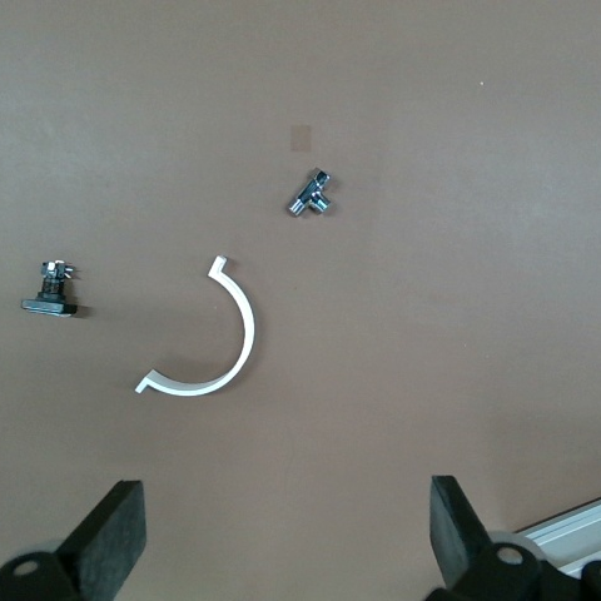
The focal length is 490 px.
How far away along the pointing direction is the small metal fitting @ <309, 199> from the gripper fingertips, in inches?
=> 16.2 in
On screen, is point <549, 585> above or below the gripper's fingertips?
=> below
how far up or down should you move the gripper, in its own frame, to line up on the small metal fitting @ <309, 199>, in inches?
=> 5.9 in up
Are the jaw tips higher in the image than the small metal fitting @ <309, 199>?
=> no
